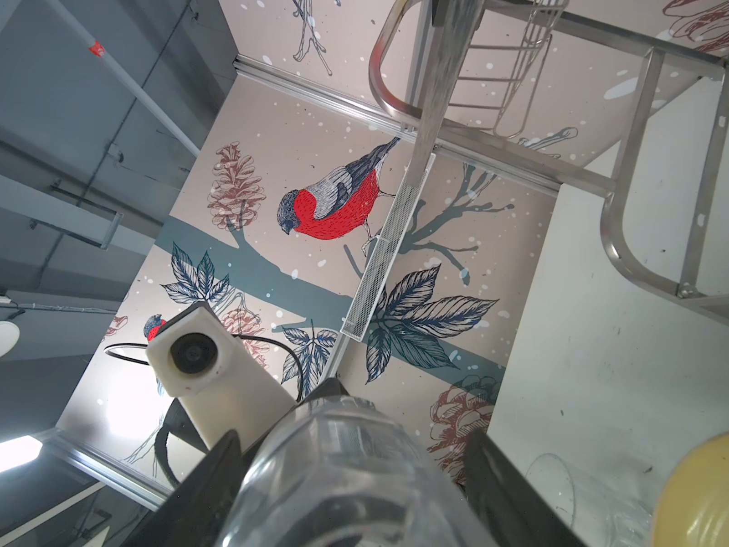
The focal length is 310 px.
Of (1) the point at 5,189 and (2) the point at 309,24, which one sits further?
(1) the point at 5,189

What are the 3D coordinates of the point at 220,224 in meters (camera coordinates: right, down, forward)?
(-0.395, -0.124, 0.822)

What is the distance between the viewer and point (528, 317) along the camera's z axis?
0.68 m

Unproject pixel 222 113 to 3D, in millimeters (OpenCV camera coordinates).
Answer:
(-412, -434, 869)

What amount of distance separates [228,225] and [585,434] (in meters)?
0.84

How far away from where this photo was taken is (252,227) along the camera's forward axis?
0.82 m

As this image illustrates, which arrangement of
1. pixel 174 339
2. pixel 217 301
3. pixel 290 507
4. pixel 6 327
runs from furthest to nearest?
pixel 6 327 → pixel 217 301 → pixel 174 339 → pixel 290 507

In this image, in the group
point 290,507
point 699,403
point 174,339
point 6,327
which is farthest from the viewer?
point 6,327

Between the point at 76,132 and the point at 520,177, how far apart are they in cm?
309.9

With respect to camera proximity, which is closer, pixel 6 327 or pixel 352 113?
pixel 352 113

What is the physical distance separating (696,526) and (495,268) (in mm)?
592

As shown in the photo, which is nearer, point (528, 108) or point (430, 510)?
point (430, 510)

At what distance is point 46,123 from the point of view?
2.08 m

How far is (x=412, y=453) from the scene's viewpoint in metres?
0.08

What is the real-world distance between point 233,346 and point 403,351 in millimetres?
639

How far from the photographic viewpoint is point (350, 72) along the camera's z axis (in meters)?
0.76

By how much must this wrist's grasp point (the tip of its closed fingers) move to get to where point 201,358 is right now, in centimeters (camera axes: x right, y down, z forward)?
(-8.2, -0.8, 6.3)

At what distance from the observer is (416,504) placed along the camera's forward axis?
68 mm

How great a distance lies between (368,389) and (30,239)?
2957mm

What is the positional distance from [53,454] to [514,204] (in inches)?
48.77

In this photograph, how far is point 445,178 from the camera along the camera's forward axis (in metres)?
0.83

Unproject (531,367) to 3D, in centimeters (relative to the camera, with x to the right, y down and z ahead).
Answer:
(31.4, 16.6, 59.3)

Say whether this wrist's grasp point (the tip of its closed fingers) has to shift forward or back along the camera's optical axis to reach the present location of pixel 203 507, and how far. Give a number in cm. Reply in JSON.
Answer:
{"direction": "back", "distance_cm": 2.5}

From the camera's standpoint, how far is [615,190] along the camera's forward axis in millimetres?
285

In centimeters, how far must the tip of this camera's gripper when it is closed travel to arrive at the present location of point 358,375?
68.9

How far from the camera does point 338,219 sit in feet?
2.70

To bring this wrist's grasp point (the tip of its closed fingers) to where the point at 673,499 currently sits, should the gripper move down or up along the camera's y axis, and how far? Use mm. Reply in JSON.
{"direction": "down", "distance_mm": 116}
